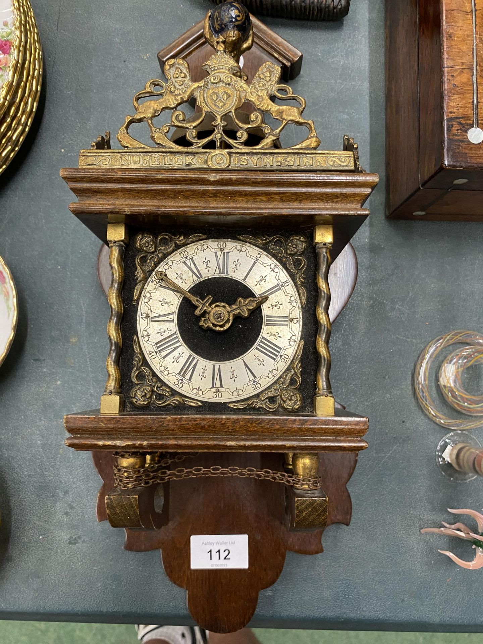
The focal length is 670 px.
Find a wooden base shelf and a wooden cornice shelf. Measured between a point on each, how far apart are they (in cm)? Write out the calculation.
Wooden base shelf: pixel (218, 433), depth ~ 40.7 cm
Wooden cornice shelf: pixel (220, 198), depth ~ 41.9 cm
Gap across the image ~ 14.4 cm
Depth gap = 41.9 - 40.7 = 1.2 cm
Total distance = sqrt(gap across the image**2 + depth gap**2) = sqrt(14.4**2 + 1.2**2) = 14.4 cm
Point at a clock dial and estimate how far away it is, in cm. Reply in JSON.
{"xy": [230, 310], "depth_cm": 43.0}
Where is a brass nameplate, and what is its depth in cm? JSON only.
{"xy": [221, 160], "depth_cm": 42.0}
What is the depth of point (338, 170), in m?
0.421
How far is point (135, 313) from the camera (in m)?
0.431
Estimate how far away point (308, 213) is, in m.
0.418
